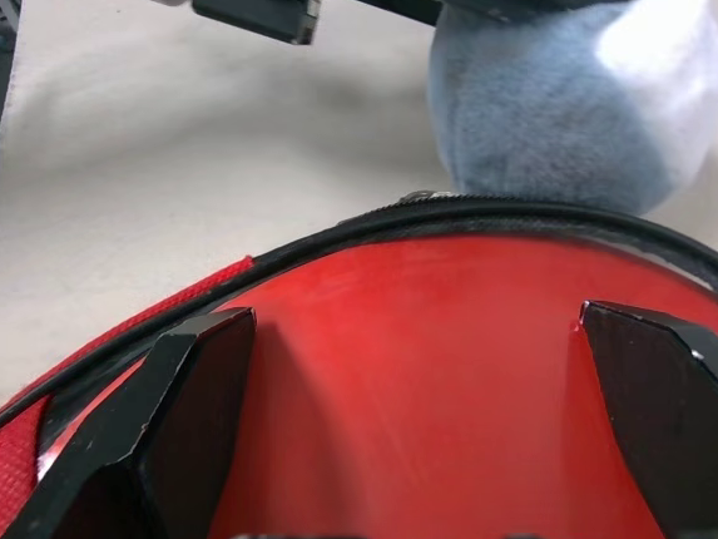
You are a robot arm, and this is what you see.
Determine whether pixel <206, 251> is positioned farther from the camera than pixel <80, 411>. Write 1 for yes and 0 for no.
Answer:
1
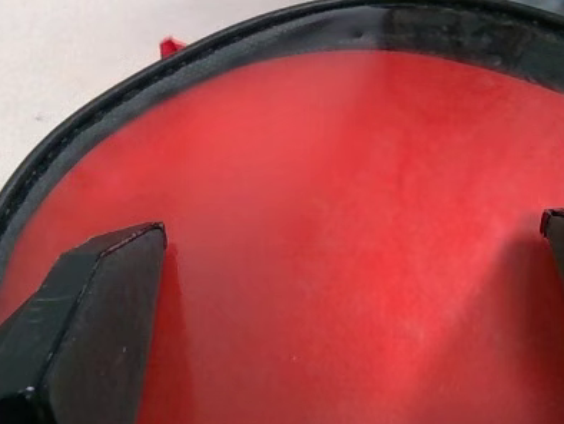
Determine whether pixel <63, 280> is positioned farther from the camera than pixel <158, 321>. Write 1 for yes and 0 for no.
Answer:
0
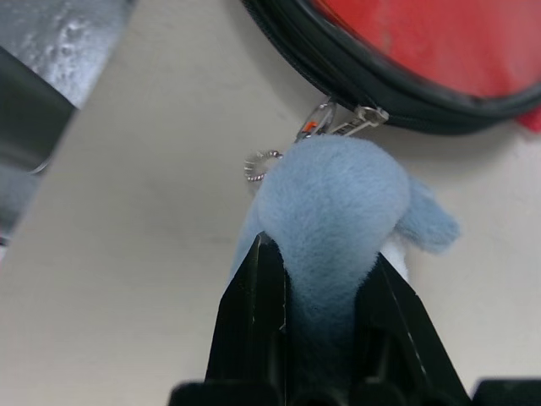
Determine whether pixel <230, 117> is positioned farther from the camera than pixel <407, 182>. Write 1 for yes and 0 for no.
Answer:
1
